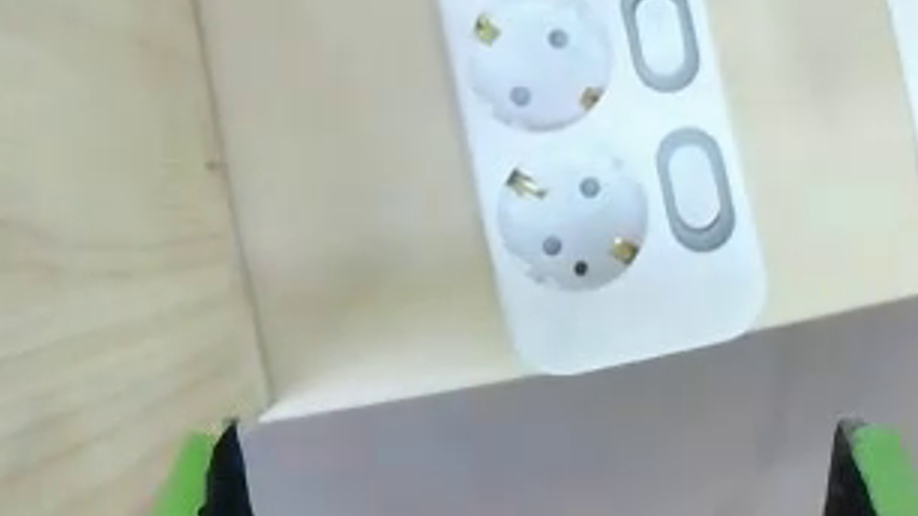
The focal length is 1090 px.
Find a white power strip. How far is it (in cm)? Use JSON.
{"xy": [619, 226], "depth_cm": 27.8}
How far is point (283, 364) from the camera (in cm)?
32.1
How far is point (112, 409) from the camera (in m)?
0.21
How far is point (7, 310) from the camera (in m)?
0.17
